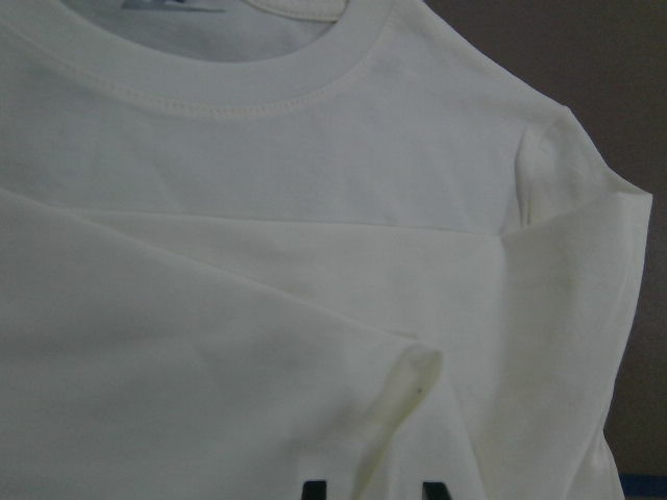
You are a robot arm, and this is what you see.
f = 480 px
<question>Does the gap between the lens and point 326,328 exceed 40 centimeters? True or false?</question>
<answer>False.</answer>
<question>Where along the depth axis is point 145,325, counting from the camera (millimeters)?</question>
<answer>161 millimeters.</answer>
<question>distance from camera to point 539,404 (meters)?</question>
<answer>0.203 meters.</answer>
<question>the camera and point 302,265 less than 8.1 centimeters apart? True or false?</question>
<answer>False.</answer>
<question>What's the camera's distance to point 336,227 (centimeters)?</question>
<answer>20.2 centimeters.</answer>
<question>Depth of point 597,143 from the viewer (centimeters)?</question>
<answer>28.8 centimeters.</answer>
